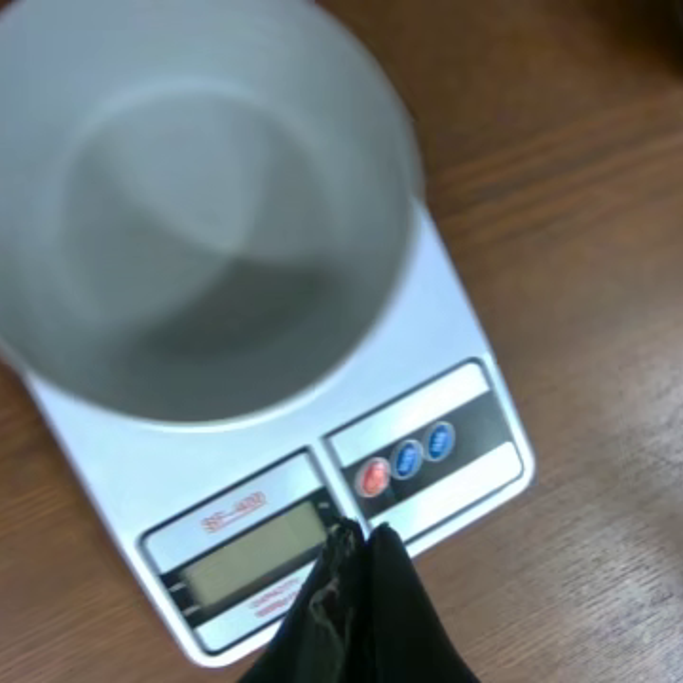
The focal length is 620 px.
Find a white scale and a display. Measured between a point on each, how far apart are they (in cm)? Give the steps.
White scale: at (395, 448), depth ≈ 23.4 cm
Display: at (289, 534), depth ≈ 22.8 cm
Gap across the image ≈ 5.0 cm
Depth gap = 23.4 - 22.8 = 0.6 cm
Total distance = √(gap across the image² + depth gap²) = √(5.0² + 0.6²) = 5.0 cm
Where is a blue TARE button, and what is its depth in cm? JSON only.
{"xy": [441, 439], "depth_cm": 23.8}
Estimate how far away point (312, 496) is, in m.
0.228
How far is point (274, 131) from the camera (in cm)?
20.1
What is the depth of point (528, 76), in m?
0.268
